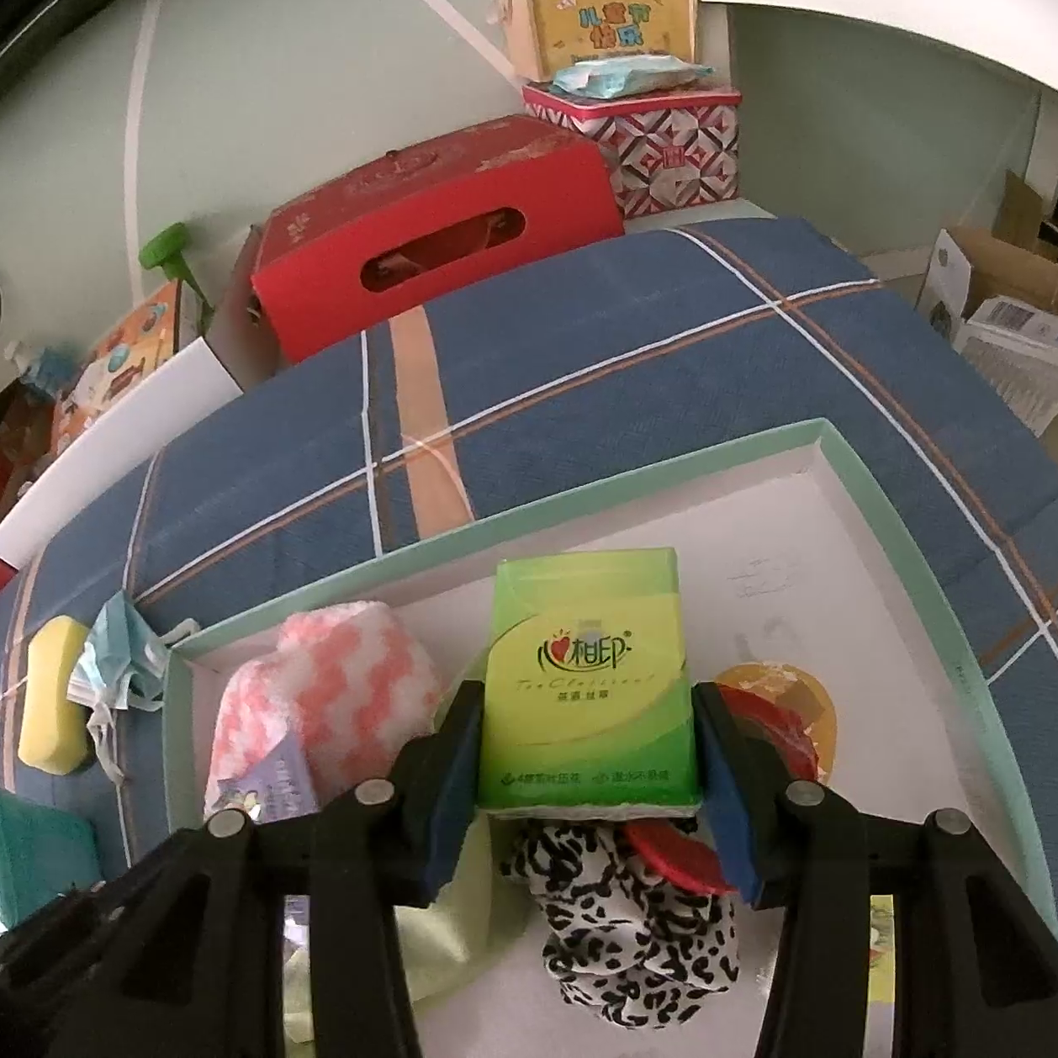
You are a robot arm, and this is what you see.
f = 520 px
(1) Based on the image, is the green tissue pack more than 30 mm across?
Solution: yes
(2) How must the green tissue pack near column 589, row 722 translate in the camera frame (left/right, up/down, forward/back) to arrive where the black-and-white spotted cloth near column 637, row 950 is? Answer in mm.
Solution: right by 12 mm, down by 66 mm, back by 0 mm
